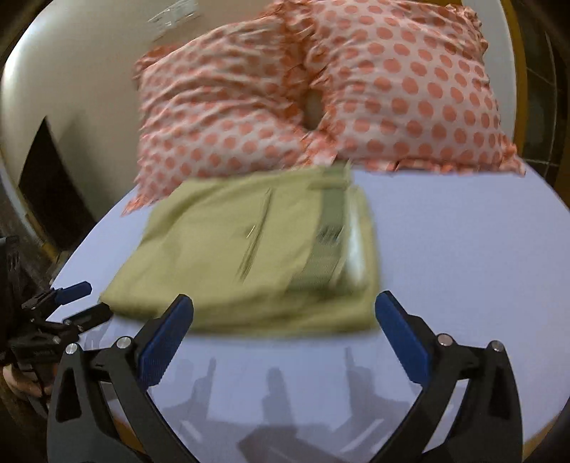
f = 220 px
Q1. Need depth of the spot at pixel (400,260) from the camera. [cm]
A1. about 19.8 cm

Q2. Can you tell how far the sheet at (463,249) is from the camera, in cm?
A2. about 18.1 cm

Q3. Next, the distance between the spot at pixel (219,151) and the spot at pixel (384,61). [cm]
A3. about 34.6 cm

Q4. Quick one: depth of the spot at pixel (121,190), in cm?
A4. about 76.0 cm

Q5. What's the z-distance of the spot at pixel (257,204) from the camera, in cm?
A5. about 27.8 cm

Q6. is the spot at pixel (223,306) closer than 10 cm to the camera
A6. no

